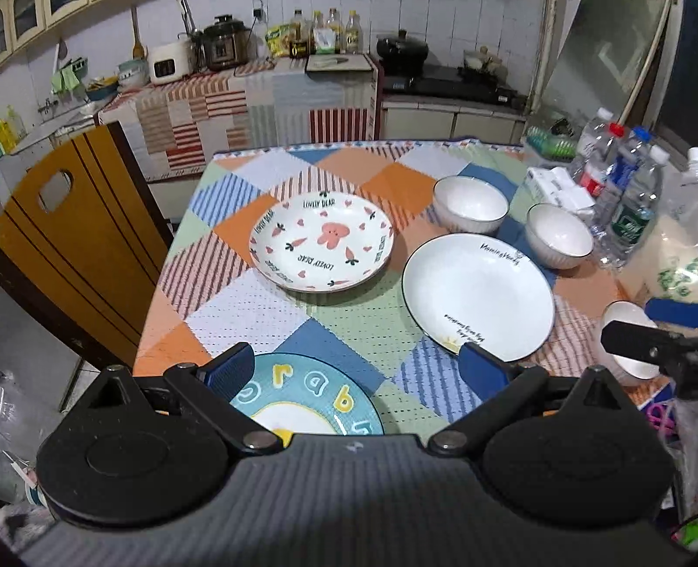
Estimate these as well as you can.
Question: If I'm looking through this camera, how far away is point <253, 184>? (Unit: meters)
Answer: 0.569 m

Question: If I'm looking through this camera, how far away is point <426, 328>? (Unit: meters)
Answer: 0.344 m

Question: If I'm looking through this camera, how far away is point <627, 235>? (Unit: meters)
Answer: 0.376 m

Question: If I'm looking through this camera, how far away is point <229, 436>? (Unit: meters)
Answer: 0.062 m

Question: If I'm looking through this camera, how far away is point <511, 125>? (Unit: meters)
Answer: 1.339 m

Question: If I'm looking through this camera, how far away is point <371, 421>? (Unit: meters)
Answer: 0.271 m

